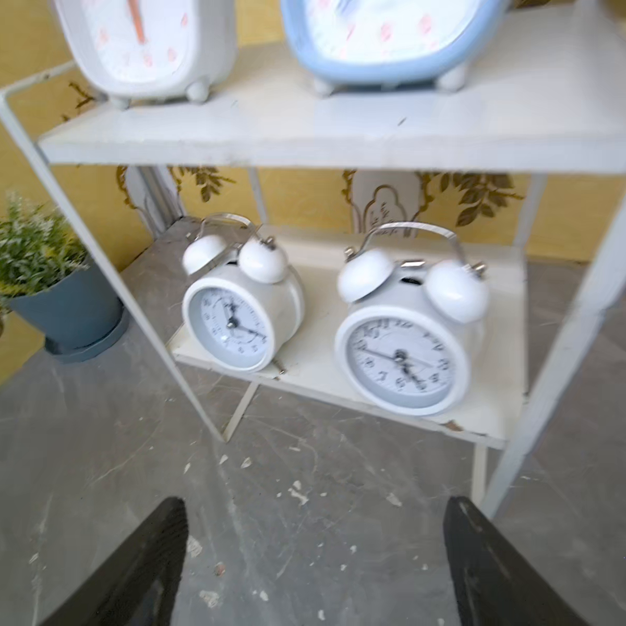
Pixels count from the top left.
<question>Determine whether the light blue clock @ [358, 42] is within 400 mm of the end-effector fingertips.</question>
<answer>Yes</answer>
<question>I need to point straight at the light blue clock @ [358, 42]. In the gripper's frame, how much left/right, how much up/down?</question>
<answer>Right 19 mm, then up 117 mm</answer>
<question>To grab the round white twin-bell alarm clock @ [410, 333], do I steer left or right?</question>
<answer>right</answer>
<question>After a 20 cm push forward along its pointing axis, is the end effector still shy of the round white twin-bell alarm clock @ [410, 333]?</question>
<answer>No</answer>
